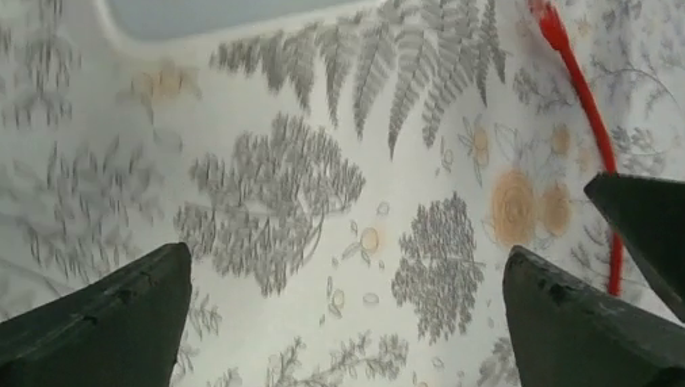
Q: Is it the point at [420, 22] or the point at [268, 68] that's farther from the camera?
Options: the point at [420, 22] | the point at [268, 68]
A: the point at [420, 22]
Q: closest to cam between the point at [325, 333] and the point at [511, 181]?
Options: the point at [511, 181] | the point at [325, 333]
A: the point at [325, 333]
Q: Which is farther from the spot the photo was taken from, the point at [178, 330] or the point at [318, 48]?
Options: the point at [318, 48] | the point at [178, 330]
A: the point at [318, 48]
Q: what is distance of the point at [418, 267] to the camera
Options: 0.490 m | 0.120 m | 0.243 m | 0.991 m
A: 0.243 m
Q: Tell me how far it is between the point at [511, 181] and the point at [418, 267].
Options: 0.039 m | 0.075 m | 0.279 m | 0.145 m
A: 0.075 m
